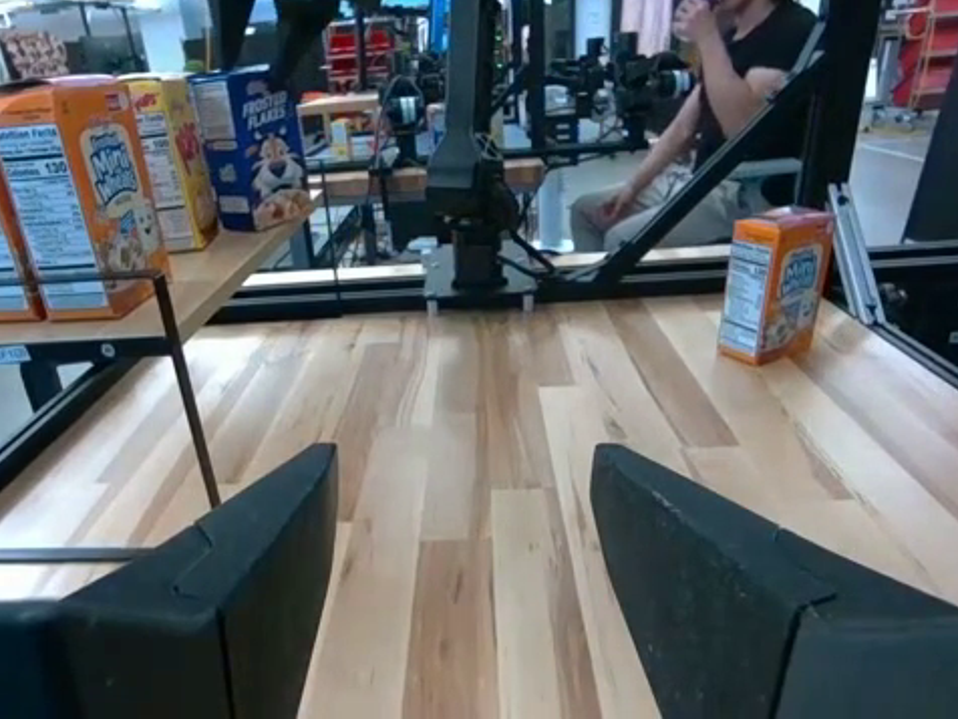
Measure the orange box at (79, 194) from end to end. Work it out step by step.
Physical size ≈ 12.2 cm
Opposite edges: (50, 79), (110, 317)
Size in pixels = √((110 - 50)² + (317 - 79)²) = 245 px
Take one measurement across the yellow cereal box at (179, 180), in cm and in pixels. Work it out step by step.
Physical size ≈ 12.1 cm
Opposite edges: (153, 75), (197, 249)
Size in pixels = √((197 - 153)² + (249 - 75)²) = 179 px
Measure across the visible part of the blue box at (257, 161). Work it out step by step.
Physical size ≈ 12.1 cm
Opposite edges: (237, 71), (272, 226)
Size in pixels = √((272 - 237)² + (226 - 71)²) = 159 px
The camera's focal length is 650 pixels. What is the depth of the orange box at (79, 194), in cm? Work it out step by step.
Depth = focal length × physical size / size in pixels = 650 × 12.2 / 245 = 32.4 cm
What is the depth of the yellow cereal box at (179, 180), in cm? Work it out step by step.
Depth = focal length × physical size / size in pixels = 650 × 12.1 / 179 = 43.9 cm
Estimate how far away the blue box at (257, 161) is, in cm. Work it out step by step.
Depth = focal length × physical size / size in pixels = 650 × 12.1 / 159 = 49.5 cm
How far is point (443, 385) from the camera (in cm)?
58.2
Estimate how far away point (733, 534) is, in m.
0.073
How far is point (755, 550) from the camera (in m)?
0.068
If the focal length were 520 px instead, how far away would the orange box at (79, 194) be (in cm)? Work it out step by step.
Depth = focal length × physical size / size in pixels = 520 × 12.2 / 245 = 25.9 cm
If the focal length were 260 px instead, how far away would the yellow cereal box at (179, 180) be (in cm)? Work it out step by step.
Depth = focal length × physical size / size in pixels = 260 × 12.1 / 179 = 17.6 cm
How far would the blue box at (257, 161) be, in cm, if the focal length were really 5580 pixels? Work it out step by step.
Depth = focal length × physical size / size in pixels = 5580 × 12.1 / 159 = 424.6 cm
